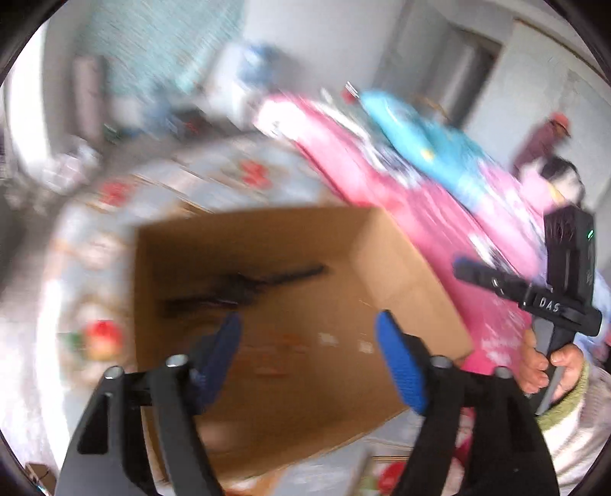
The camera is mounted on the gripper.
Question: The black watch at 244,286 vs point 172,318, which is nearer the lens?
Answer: point 172,318

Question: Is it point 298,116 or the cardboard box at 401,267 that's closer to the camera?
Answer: the cardboard box at 401,267

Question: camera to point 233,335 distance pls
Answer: 4.0 inches

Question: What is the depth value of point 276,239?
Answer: 11.0 inches

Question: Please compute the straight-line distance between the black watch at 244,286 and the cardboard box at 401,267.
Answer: 7.9 inches

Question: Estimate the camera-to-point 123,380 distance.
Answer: 2.3 inches

